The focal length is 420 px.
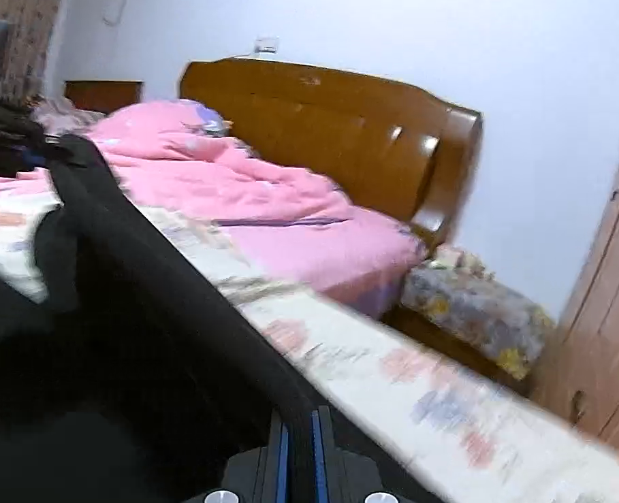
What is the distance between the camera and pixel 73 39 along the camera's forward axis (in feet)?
11.16

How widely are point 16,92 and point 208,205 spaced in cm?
388.1

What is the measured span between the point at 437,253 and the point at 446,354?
1.534 feet

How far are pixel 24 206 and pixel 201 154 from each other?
40.56 inches

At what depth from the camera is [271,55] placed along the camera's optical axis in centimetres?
222.2

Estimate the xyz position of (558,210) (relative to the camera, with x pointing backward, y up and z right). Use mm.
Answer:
(-1550, 209, 1043)

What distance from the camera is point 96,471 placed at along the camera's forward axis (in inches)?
9.48

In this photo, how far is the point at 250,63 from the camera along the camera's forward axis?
2.23 metres

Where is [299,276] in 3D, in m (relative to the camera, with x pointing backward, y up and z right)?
(-1.016, -0.059, -0.023)

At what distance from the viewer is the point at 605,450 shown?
1.275 ft

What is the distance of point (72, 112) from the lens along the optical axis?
309.6cm

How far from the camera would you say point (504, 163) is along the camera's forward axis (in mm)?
1659

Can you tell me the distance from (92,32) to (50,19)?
0.88m

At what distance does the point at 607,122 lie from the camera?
136.7cm

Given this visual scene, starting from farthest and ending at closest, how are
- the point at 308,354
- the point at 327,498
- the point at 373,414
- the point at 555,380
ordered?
the point at 555,380, the point at 308,354, the point at 373,414, the point at 327,498

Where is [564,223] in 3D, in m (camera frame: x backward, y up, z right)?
(-1.543, 0.156, 1.067)

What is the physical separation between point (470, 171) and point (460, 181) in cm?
8.1

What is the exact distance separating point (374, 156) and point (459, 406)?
1.51 metres

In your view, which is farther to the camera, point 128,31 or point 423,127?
point 128,31

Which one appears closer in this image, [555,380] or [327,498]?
[327,498]

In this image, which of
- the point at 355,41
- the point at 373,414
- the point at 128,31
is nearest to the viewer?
the point at 373,414

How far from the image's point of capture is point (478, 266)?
68.43 inches

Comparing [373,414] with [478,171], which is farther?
[478,171]
